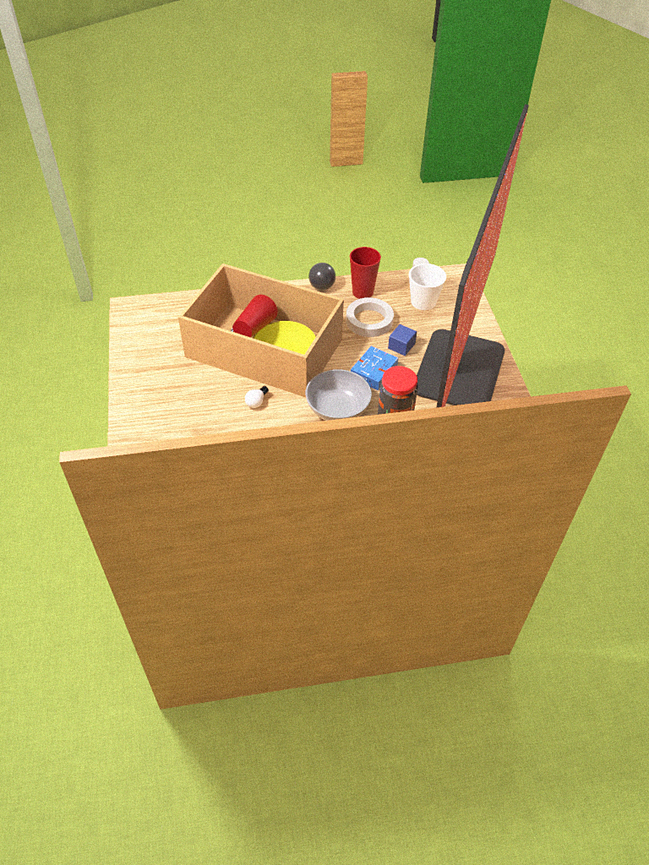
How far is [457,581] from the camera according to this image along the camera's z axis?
170.3 centimetres

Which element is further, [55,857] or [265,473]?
[55,857]

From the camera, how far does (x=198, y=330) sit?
166.5 cm

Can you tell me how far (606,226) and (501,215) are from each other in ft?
6.236

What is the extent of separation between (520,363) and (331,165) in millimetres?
1425

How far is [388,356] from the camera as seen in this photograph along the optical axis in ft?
5.654

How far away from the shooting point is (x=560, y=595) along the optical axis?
2.190 metres

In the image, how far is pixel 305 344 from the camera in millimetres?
1764

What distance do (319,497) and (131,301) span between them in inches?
31.52

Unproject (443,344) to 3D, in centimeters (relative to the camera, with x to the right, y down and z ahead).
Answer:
(27.1, -20.1, 177.6)

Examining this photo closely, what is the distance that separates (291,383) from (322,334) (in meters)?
0.123

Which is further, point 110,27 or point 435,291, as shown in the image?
point 110,27

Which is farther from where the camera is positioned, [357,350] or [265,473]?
[357,350]

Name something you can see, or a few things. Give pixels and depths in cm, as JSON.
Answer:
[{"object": "jar", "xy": [397, 390], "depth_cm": 149.2}, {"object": "monitor", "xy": [477, 350], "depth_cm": 176.5}]

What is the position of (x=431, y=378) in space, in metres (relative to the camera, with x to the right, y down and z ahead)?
(0.234, -0.118, 1.706)

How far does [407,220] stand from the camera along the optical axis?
3.323 meters

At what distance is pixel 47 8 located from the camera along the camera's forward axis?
4.300m

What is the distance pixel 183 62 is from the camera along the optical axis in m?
4.221
